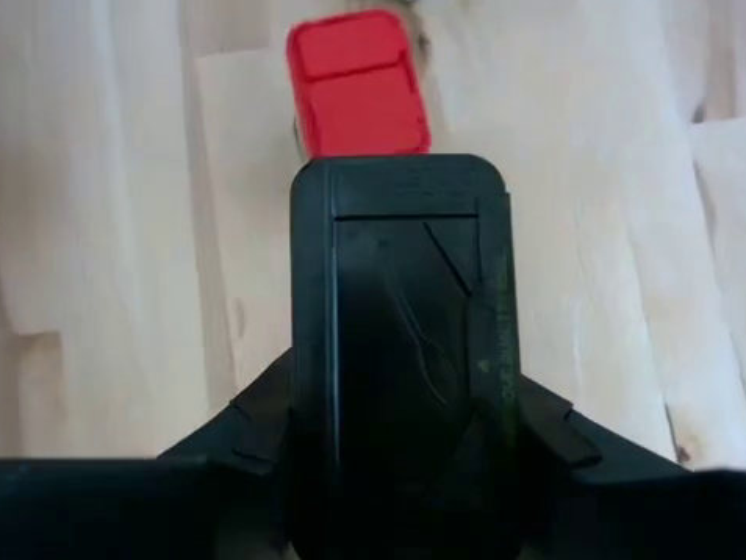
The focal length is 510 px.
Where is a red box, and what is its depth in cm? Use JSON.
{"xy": [358, 100], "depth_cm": 19.7}
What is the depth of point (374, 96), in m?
0.197
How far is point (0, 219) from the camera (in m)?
0.270
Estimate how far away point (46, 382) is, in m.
0.261
